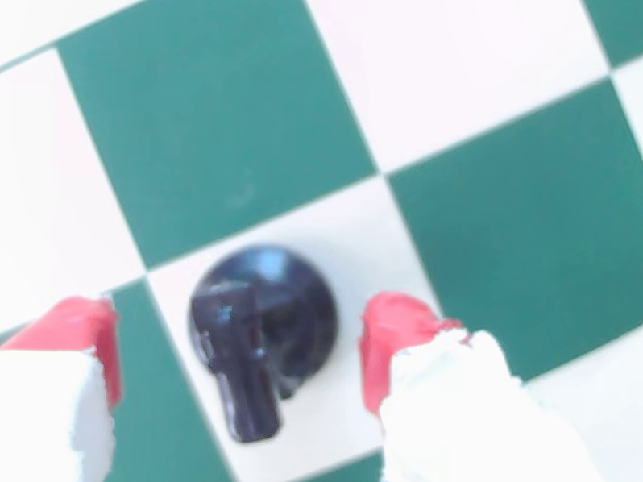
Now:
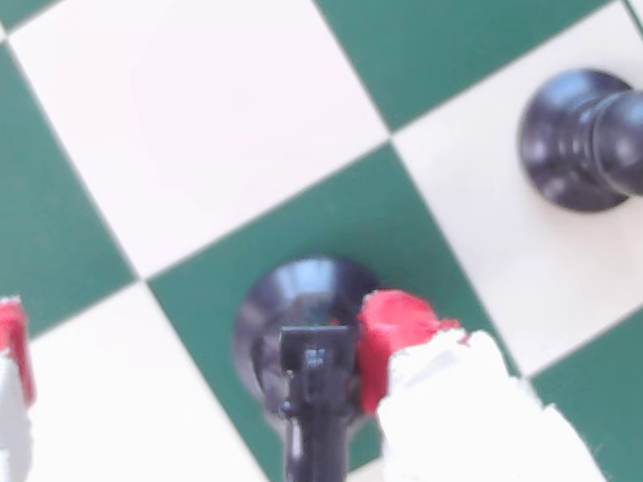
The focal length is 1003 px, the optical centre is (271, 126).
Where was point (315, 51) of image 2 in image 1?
out of view
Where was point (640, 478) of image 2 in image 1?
out of view
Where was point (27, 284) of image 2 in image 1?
out of view
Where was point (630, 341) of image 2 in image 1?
out of view
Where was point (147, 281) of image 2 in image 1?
out of view
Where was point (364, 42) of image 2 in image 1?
out of view
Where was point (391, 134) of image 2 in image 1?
out of view
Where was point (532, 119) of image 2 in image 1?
out of view
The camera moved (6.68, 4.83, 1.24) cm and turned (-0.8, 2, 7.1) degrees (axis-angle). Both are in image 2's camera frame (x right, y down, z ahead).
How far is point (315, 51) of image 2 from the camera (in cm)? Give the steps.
In image 1: out of view, so can't triangulate
Depth ≈ 12.9 cm
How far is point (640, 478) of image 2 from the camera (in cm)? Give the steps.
In image 1: out of view, so can't triangulate
Depth ≈ 12.6 cm
